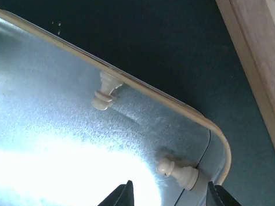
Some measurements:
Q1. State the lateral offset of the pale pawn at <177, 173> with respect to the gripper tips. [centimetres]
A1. 0.4 right

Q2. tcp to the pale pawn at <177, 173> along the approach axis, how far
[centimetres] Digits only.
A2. 5.3

